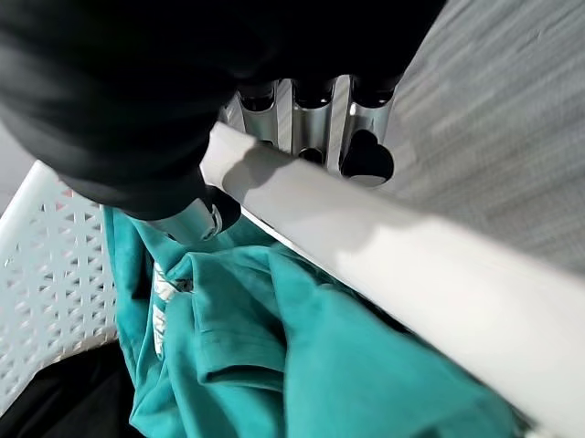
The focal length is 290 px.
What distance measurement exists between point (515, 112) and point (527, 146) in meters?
0.086

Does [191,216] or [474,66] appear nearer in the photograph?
[191,216]

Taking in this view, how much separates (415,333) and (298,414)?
1.95 inches

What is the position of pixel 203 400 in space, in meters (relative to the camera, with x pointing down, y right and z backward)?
(0.070, -0.032, -0.122)

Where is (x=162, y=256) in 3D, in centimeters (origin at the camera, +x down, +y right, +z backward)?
(1.4, -6.7, -16.5)

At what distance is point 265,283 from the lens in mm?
138

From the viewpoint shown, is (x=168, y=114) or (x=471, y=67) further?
(x=471, y=67)

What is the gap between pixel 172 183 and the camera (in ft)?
0.231

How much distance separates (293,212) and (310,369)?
0.177 ft

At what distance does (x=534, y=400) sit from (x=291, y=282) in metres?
0.078

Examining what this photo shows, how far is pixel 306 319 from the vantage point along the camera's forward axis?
0.357 ft

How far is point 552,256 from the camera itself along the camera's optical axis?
1.684 feet

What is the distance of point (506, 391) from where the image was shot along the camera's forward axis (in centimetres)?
6.4

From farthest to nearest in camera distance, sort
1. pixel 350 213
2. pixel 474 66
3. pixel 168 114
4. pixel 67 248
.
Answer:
pixel 474 66 > pixel 67 248 > pixel 350 213 > pixel 168 114

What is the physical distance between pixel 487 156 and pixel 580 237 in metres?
0.236

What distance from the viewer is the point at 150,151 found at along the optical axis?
0.190 feet

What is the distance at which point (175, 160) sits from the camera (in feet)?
0.210

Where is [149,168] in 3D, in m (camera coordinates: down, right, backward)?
(-0.014, -0.027, -0.061)

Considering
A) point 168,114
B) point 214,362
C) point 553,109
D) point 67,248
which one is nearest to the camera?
point 168,114

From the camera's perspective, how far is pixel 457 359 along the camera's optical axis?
0.228 feet

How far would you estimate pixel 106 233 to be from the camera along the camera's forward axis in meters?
0.193

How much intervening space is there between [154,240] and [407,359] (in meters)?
0.141

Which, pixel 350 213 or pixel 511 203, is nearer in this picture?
pixel 350 213
